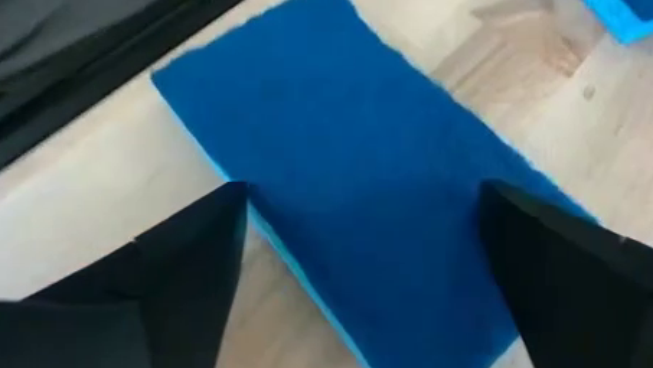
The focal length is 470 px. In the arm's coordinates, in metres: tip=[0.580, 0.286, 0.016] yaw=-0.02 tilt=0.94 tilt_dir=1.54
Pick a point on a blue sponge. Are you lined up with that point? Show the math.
Blue sponge: pixel (372, 217)
Where the gripper would land if lowered straight down: (372, 204)
Offset right in the image: about 0.000 m
Offset up in the image: about -0.003 m
Image right, in the arm's axes = (cos(yaw), sin(yaw)) = (cos(-0.02), sin(-0.02)) = (1.000, -0.020)
Image up, in the arm's axes = (-sin(yaw), cos(yaw)) = (0.020, 1.000)
Move = offset right * image right + offset up * image up = 0.000 * (1.000, -0.020) + (-0.003) * (0.020, 1.000) = (0.000, -0.003) m
Target = tip + move = (0.580, 0.286) + (0.000, -0.003) = (0.580, 0.283) m
Distance to move = sqrt(0.000^2 + (-0.003)^2) = 0.003 m
Lined up (within 0.02 m)? 0.003 < 0.02, so yes
